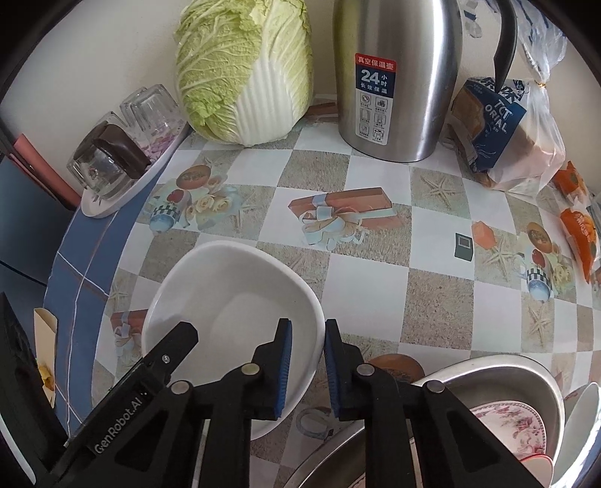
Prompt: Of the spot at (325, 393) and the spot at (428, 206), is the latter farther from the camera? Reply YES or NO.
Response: YES.

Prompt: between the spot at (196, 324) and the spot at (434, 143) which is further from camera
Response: The spot at (434, 143).

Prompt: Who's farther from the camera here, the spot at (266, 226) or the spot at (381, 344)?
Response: The spot at (266, 226).

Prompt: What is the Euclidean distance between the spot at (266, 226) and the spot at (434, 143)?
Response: 209 millimetres.

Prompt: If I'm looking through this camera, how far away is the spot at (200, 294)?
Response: 155 millimetres.

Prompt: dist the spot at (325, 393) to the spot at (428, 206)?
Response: 188 millimetres.

